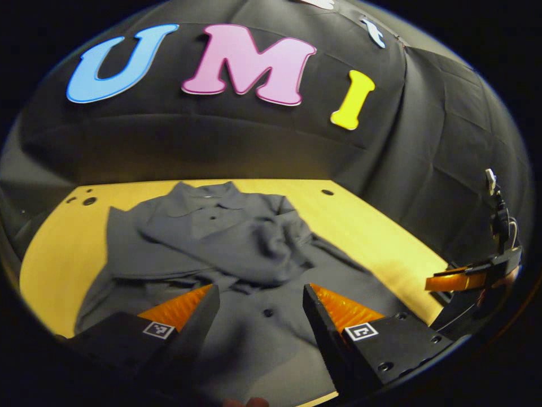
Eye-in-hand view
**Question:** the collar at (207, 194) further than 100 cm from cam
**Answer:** no

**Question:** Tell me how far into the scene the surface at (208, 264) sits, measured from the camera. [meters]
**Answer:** 0.254

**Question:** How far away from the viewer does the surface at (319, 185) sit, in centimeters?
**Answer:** 70.0

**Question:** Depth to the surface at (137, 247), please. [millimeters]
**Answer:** 249

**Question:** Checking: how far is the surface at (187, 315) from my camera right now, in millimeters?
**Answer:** 75

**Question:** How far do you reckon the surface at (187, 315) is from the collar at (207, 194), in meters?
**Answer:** 0.440

